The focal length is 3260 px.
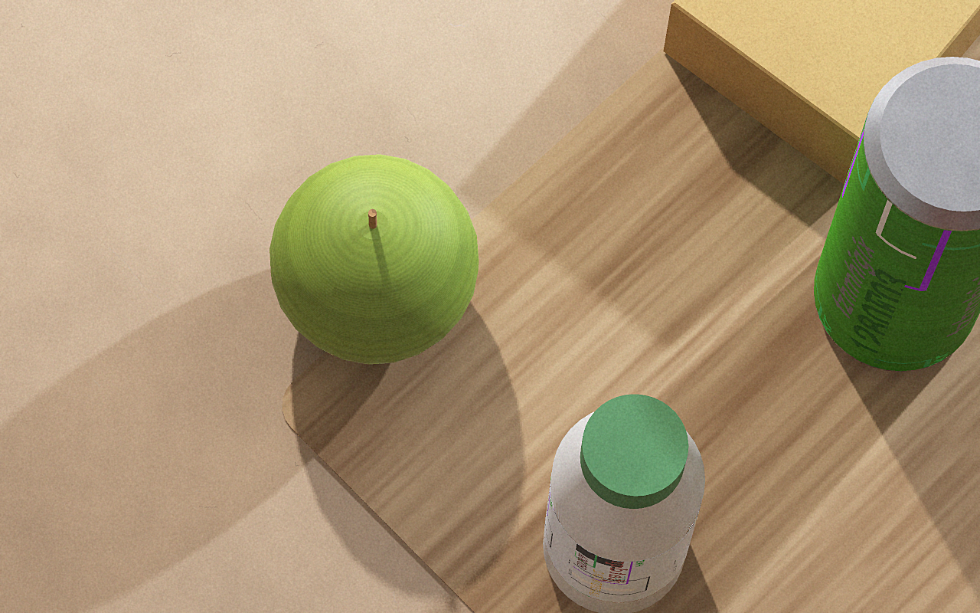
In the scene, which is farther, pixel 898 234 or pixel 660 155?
pixel 660 155

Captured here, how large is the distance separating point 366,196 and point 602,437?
12.3cm

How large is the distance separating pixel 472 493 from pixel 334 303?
0.262 feet

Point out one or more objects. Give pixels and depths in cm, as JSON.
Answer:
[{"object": "bottle", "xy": [622, 505], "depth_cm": 92.2}]

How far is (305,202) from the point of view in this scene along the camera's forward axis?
997 mm

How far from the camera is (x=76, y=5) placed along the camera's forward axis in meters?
1.075

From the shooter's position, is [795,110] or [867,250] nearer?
[867,250]

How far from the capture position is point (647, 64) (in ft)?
3.516

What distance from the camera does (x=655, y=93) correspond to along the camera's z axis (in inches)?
42.06

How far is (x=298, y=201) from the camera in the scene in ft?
3.282

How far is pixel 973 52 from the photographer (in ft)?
3.528

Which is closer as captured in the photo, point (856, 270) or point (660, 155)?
point (856, 270)

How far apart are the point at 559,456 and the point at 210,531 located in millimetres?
131

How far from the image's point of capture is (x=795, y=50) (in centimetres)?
103.2

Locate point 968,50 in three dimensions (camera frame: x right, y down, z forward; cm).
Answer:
(15.8, -8.5, 107.6)

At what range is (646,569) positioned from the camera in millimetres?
962

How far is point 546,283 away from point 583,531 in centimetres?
12.8

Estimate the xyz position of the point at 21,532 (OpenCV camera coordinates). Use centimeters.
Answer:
(-14.6, 7.0, 101.5)
